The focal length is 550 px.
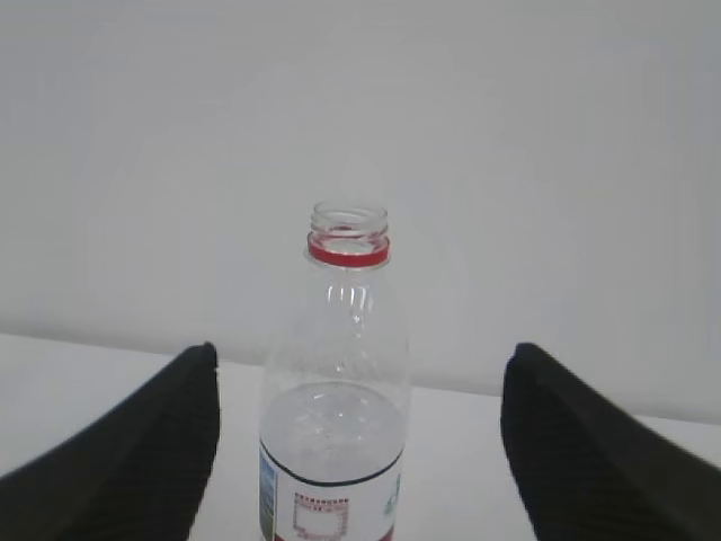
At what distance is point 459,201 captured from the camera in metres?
0.437

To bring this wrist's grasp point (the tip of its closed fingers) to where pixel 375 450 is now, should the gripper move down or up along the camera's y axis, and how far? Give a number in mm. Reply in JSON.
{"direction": "down", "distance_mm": 54}

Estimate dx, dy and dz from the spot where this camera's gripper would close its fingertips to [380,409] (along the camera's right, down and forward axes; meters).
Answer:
(0.008, 0.038, 0.100)

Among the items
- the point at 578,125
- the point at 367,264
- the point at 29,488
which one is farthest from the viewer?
the point at 578,125

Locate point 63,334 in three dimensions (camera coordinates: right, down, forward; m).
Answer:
(-0.283, 0.079, 0.526)

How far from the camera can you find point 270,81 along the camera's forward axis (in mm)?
415

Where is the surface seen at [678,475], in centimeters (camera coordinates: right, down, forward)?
(4.0, 2.9, 7.1)

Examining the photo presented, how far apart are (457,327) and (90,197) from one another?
0.331m

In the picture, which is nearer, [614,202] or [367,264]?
[367,264]

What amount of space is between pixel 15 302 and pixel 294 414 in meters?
0.418

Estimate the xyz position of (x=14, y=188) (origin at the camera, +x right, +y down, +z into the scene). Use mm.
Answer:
(-295, -52, 472)

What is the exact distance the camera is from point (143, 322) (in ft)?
1.674

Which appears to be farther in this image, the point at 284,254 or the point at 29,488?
the point at 284,254

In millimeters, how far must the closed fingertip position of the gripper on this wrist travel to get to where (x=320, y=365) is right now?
95

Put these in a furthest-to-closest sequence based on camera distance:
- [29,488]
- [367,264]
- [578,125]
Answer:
[578,125] > [367,264] > [29,488]

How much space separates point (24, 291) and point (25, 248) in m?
0.044

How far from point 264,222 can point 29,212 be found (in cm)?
20.5

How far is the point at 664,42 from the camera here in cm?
38.0

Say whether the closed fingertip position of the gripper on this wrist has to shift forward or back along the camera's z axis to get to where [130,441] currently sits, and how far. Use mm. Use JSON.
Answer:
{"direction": "back", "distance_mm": 41}

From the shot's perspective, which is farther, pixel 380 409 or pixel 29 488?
pixel 380 409

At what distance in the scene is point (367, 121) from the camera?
0.420m

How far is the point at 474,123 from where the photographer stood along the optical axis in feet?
1.355

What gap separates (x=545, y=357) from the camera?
109 millimetres

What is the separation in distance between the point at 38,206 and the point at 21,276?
0.245 ft

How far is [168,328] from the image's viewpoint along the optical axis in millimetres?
509

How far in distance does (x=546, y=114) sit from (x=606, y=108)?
0.135ft

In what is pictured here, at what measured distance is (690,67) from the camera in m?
0.384
